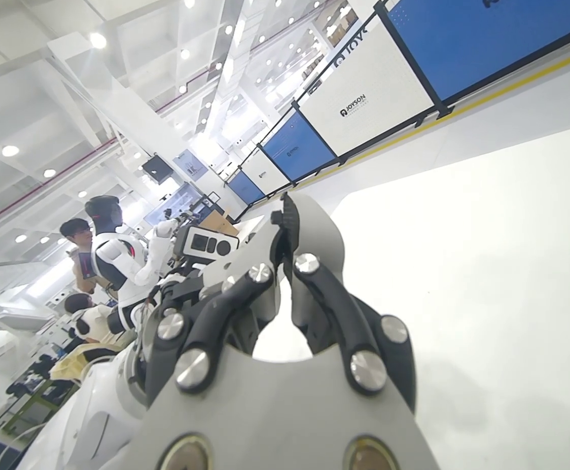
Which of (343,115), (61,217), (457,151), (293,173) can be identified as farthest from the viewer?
(61,217)

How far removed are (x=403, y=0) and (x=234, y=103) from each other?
6073mm

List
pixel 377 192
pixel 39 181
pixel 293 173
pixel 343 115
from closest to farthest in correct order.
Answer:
pixel 377 192 < pixel 343 115 < pixel 293 173 < pixel 39 181

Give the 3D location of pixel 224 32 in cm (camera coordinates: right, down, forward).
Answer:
(-173.9, -598.0, 613.9)

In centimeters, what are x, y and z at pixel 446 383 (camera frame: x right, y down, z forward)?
(16.4, 14.8, 24.2)

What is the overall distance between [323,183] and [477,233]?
110.77 inches

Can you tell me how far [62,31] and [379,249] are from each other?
6.810 m

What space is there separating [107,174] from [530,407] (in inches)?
344.24

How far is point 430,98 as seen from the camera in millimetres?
1985

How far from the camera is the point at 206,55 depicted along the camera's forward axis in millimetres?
6222

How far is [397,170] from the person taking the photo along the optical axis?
6.316 ft

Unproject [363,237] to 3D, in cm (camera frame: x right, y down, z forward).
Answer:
(17.9, 0.2, 51.1)

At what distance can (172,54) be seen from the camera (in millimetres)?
5757

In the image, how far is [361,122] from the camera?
253.4 centimetres

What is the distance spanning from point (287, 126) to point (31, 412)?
5.198 meters

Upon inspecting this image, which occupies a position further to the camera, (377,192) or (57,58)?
(57,58)

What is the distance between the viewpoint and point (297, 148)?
3.391 m

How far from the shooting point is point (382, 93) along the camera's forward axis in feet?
7.106

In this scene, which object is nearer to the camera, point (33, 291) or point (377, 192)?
point (377, 192)

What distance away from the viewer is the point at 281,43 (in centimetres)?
649.7

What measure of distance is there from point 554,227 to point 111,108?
641.9 cm

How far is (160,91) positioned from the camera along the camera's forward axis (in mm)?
6117
